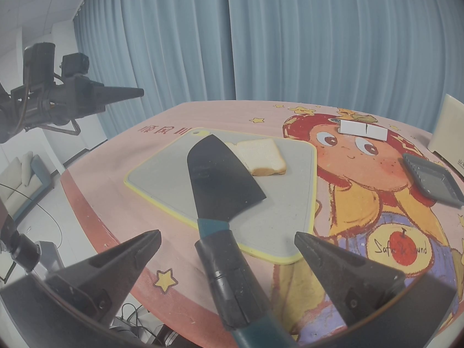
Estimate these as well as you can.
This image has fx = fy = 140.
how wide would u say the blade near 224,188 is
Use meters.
about 0.070 m
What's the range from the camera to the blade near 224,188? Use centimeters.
about 15.1 cm
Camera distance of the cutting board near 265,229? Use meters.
about 0.115 m
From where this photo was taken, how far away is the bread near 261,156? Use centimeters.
about 18.7 cm
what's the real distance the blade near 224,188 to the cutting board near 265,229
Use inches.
about 2.3 in
